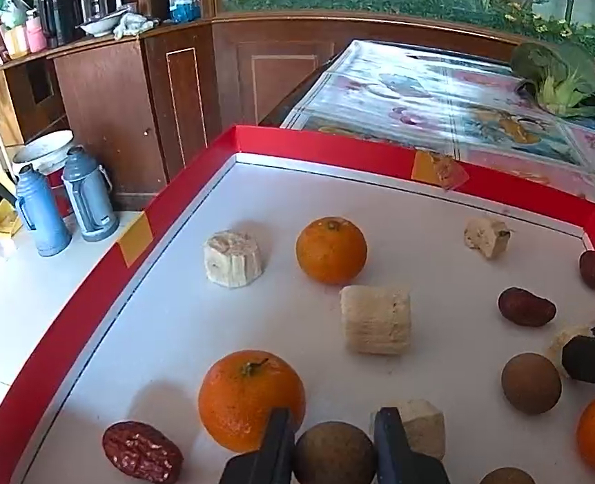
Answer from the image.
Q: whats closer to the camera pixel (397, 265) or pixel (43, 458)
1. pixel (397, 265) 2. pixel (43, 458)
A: 2
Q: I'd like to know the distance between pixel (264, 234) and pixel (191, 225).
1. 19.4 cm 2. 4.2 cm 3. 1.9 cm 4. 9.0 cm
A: 2
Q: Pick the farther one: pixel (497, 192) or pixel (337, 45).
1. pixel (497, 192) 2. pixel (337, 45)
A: 2
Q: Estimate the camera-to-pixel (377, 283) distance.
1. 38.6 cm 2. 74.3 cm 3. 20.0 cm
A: 3
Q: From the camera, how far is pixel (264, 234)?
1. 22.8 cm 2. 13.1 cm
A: 1
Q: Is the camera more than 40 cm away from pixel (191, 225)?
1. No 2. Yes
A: 1
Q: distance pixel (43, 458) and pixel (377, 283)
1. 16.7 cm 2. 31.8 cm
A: 1
